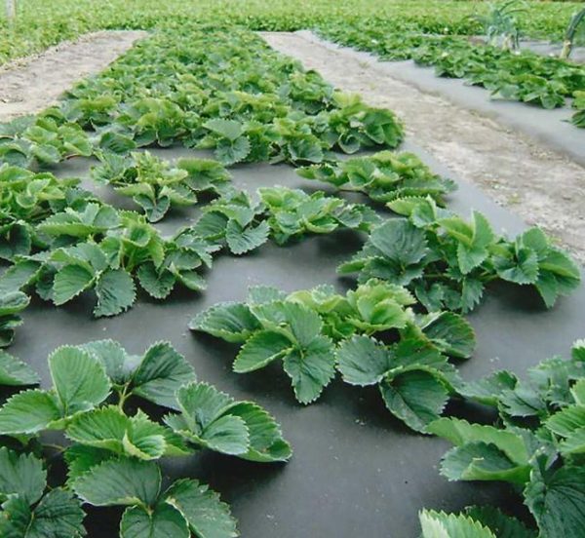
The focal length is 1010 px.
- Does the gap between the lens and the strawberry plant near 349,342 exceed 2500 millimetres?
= no
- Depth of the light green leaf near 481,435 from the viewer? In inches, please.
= 38.1
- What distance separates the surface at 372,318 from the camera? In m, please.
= 1.176
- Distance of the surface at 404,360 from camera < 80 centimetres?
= no
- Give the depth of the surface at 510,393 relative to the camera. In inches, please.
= 42.4
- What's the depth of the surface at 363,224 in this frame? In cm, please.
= 150.8
